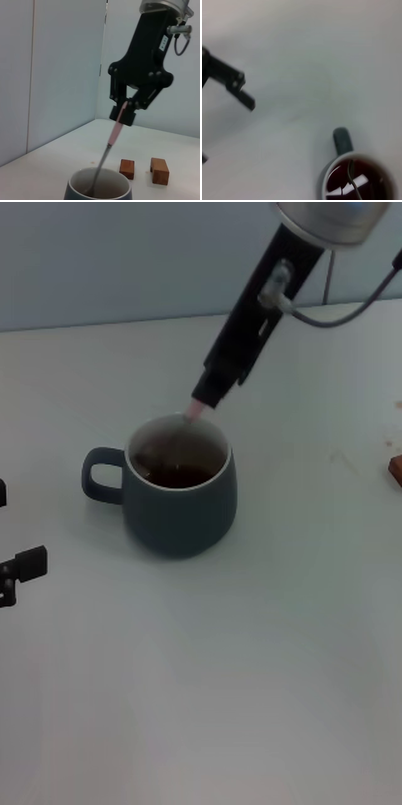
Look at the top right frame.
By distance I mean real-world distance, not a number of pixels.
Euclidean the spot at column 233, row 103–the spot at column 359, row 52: 21.9 cm.
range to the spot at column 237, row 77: 25.6 cm.
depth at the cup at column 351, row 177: 29.8 cm.
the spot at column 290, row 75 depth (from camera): 40.6 cm.
